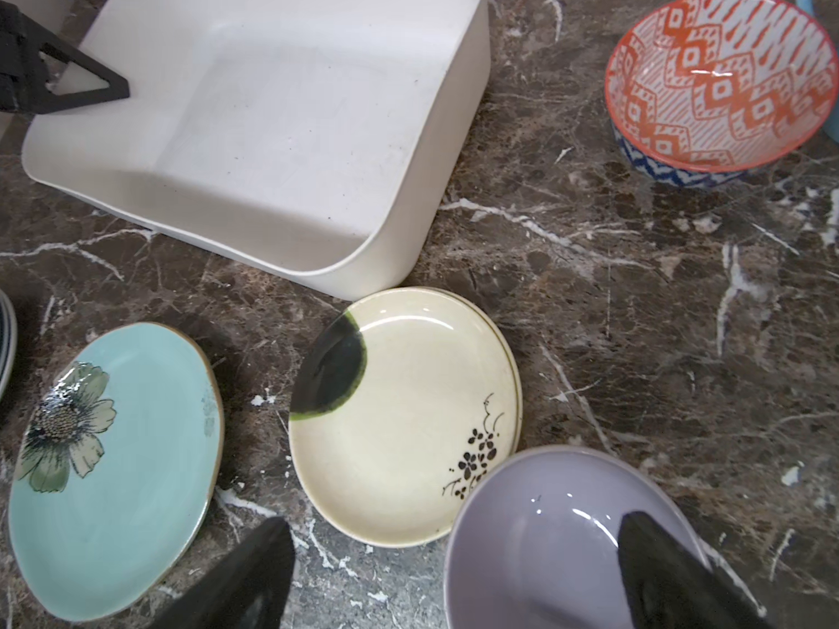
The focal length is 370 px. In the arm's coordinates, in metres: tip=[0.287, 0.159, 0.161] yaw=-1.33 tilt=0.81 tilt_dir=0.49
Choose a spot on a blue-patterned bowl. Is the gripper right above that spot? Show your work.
Blue-patterned bowl: at (669, 172)
Going straight down, the gripper lands at: (505, 489)
Error right in the image ≈ 0.102 m
Error up in the image ≈ 0.159 m
Image right, in the arm's axes = (cos(yaw), sin(yaw)) = (cos(-1.33), sin(-1.33)) = (0.238, -0.971)
Image up, in the arm's axes = (-sin(yaw), cos(yaw)) = (0.971, 0.238)
Move = error right * image right + error up * image up = 0.102 * (0.238, -0.971) + 0.159 * (0.971, 0.238) = (0.179, -0.061) m
New position = tip + move = (0.287, 0.159) + (0.179, -0.061) = (0.466, 0.098) m
Length of the move = sqrt(0.179^2 + (-0.061)^2) = 0.189 m
Lined up (within 0.02 m)? 0.189 >= 0.02, so no
